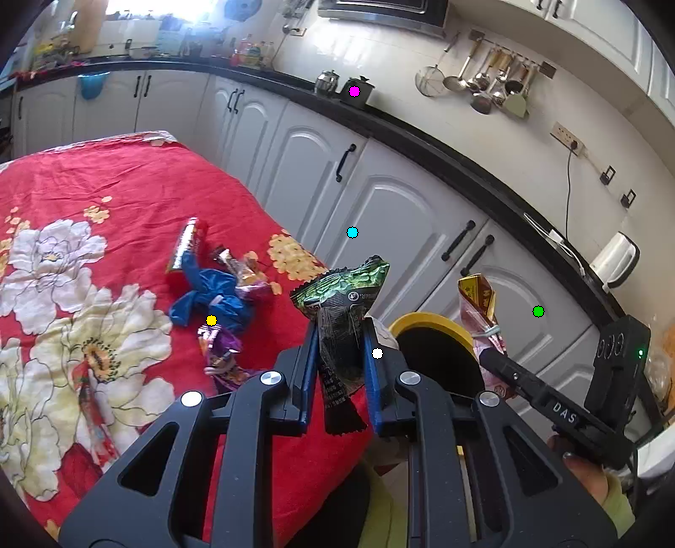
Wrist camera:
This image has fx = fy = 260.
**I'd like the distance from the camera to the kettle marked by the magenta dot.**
1065 millimeters

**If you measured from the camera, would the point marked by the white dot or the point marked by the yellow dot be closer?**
The point marked by the white dot

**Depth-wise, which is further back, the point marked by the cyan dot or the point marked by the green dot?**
The point marked by the cyan dot

